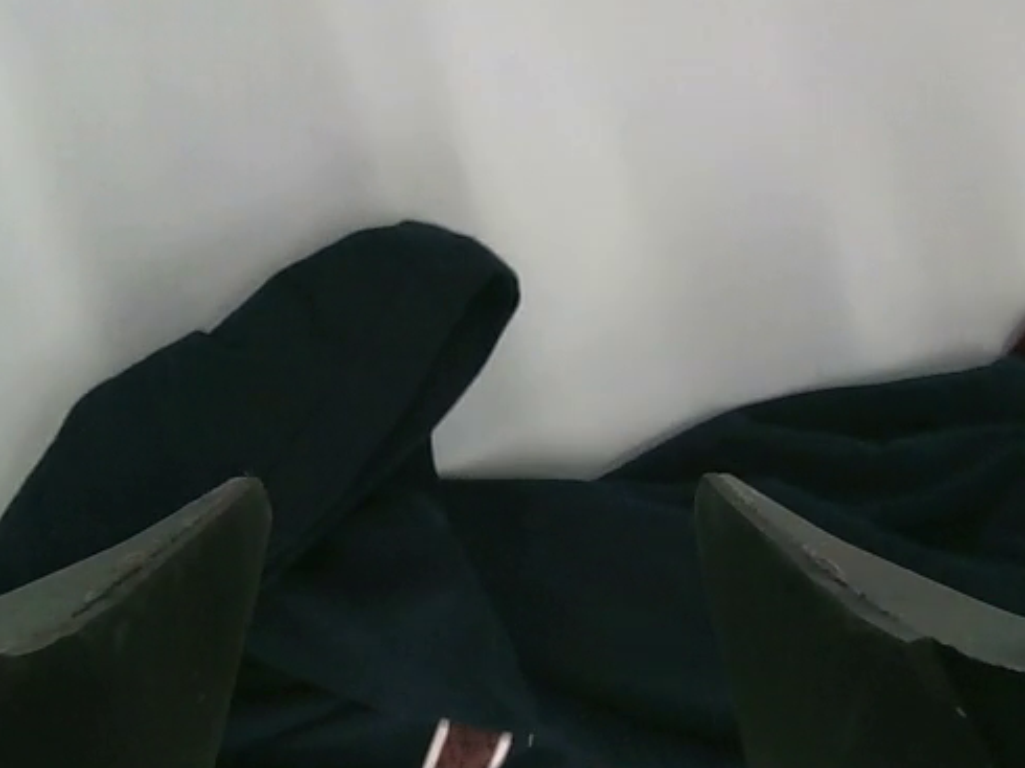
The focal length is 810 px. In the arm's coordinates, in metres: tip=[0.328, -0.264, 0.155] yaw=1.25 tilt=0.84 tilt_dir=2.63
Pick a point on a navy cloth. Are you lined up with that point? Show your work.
Navy cloth: pixel (534, 612)
Spot straight below the gripper: (390, 434)
Gap right in the picture ≈ 0.051 m
Gap up in the picture ≈ -0.064 m
Picture right, in the arm's axes = (cos(yaw), sin(yaw)) = (cos(1.25), sin(1.25)) = (0.315, 0.949)
Picture up, in the arm's axes = (-sin(yaw), cos(yaw)) = (-0.949, 0.315)
Move = gap right × picture right + gap up × picture up = 0.051 × (0.315, 0.949) + (-0.064) × (-0.949, 0.315) = (0.077, 0.028) m
Goal = tip + move = (0.328, -0.264) + (0.077, 0.028) = (0.405, -0.236) m
Length of the move = √(0.077² + 0.028²) = 0.082 m
Lined up (within 0.02 m)? 0.082 ≥ 0.02, so no
